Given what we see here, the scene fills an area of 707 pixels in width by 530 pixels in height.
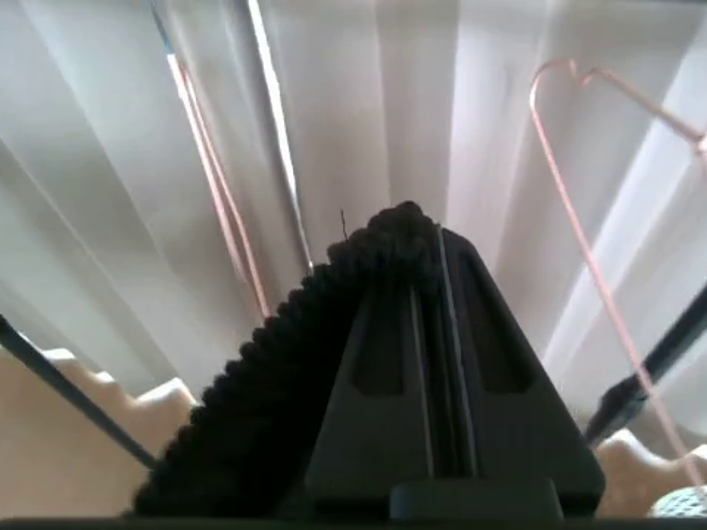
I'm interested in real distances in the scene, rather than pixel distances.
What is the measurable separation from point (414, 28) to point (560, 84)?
16.2cm

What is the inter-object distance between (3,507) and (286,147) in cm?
125.3

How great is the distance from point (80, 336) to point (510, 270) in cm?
95.9

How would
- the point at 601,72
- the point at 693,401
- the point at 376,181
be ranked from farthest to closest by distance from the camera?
the point at 693,401
the point at 376,181
the point at 601,72

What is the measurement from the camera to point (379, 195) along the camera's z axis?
2.128ft

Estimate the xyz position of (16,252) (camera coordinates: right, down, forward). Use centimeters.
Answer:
(-60.2, -2.3, 89.9)

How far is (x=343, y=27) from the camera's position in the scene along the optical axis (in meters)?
0.48

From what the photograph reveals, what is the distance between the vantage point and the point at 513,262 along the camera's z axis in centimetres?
71.3

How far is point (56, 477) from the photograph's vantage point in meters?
1.28

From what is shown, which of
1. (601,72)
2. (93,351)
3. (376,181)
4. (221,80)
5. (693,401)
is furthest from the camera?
(93,351)

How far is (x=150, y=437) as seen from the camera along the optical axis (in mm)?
1330

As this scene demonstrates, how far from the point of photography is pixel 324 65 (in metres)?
0.51

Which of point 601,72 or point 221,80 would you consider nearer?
point 601,72

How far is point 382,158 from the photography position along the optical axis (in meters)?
0.60

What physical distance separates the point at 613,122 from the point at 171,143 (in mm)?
528

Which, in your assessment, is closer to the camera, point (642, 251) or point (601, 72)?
point (601, 72)

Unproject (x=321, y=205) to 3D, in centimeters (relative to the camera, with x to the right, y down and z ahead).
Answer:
(-4.3, -8.3, 67.1)

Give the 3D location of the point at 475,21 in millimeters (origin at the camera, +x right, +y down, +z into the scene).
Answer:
(113, -228, 440)

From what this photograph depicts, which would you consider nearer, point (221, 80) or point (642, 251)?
point (221, 80)

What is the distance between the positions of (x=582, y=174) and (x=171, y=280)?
69.5cm

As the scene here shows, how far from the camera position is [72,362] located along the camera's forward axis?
1.23 m

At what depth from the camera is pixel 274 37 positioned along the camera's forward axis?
48.8cm

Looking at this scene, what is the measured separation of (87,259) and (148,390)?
0.58 meters
